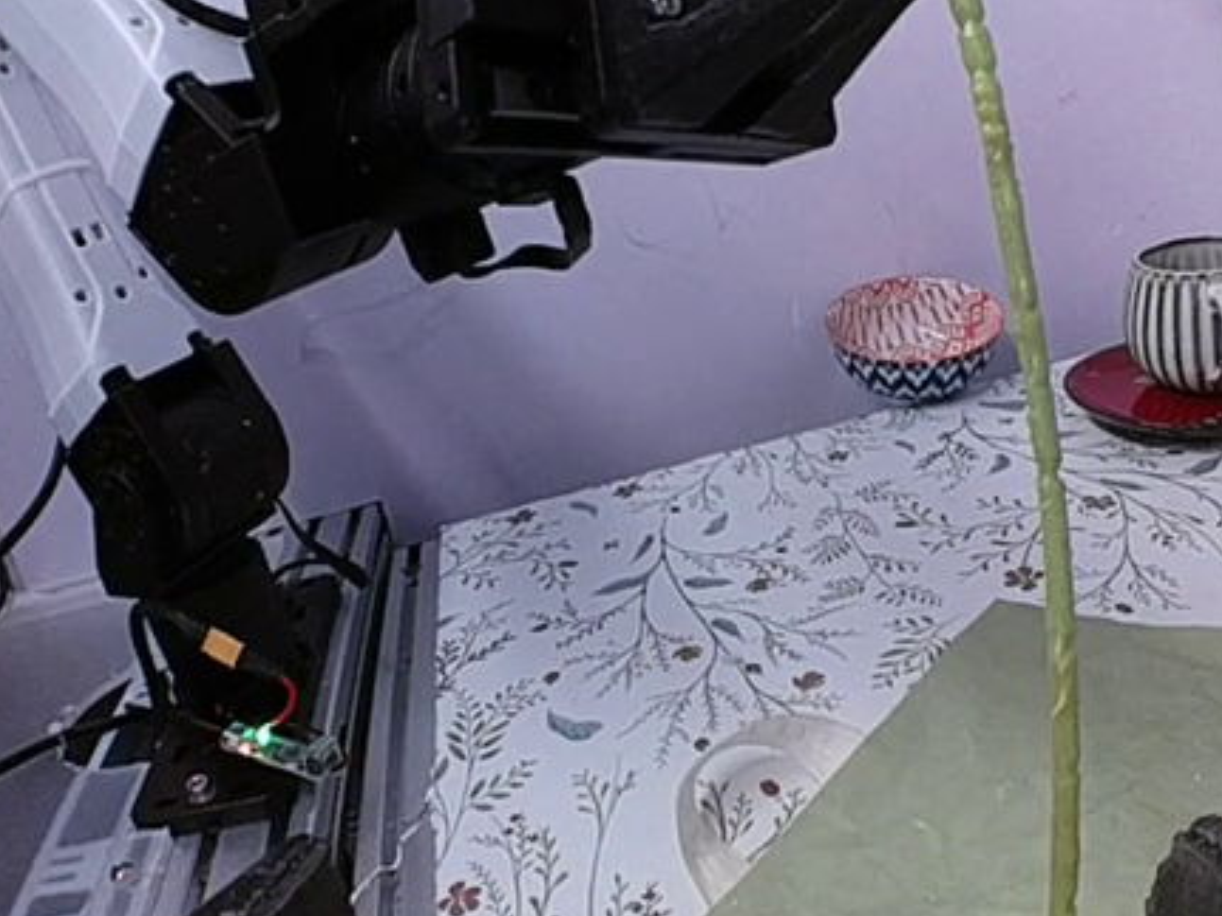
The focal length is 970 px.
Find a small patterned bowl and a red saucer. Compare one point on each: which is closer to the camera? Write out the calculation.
Small patterned bowl: at (917, 336), depth ≈ 62.1 cm
Red saucer: at (1107, 384), depth ≈ 54.1 cm
Depths: 54.1 < 62.1
Closer: red saucer
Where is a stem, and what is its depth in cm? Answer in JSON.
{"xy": [959, 7], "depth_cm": 14.9}
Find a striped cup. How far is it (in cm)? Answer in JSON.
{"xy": [1206, 293], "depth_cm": 47.4}
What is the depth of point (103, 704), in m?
0.391
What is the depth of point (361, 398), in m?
0.585
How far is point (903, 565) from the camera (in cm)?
41.7
